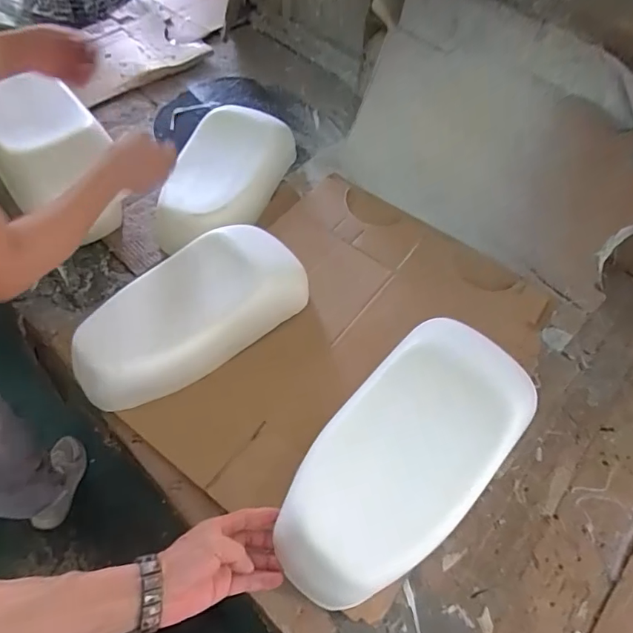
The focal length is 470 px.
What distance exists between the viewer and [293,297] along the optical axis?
733 mm

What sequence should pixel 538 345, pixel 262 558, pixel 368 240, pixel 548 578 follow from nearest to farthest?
pixel 262 558 → pixel 548 578 → pixel 538 345 → pixel 368 240

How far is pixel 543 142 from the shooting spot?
0.84 meters

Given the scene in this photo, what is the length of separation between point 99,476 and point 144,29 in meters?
1.22

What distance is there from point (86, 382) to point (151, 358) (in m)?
0.10

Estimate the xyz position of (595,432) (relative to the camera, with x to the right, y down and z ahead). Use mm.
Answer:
(458, 190, 770)

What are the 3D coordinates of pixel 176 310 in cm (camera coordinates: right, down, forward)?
(-20.4, -0.9, 68.0)

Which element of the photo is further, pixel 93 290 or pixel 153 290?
pixel 93 290

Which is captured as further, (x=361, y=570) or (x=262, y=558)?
(x=262, y=558)

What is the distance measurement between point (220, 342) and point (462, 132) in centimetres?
66.9

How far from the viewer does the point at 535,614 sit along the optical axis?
0.62m

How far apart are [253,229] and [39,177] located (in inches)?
15.82

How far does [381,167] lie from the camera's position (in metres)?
1.03

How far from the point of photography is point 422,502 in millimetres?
480

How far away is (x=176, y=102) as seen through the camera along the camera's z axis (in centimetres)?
106.1

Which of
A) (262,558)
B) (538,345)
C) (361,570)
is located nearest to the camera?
(361,570)

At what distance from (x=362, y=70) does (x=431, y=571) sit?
1056 millimetres

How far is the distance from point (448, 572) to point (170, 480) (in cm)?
39.5

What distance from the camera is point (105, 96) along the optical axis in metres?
1.07

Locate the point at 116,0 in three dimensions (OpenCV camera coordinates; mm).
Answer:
(-568, -895, 1327)

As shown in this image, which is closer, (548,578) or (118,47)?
(548,578)

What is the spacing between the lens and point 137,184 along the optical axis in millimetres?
644

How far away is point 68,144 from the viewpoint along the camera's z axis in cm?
78.5
